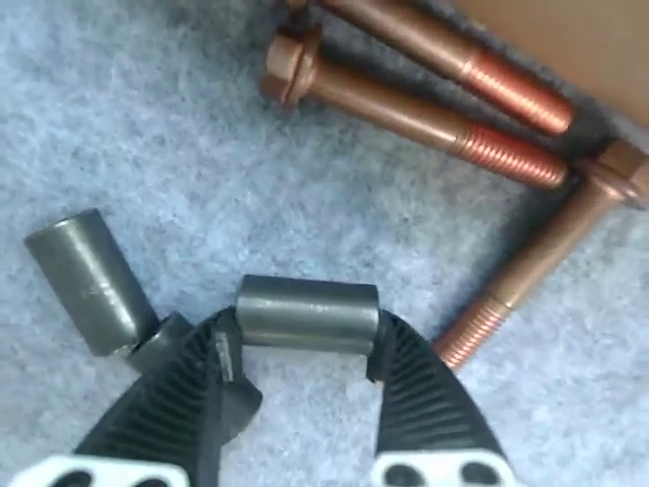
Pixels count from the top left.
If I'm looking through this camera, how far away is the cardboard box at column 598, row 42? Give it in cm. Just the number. 7.1
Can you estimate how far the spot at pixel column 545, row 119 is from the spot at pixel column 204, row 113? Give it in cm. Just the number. 7.4
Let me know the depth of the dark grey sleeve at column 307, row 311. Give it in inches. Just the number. 4.1
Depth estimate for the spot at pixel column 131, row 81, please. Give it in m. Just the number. 0.104
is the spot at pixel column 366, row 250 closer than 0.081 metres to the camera No.
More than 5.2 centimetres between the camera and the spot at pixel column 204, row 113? Yes.
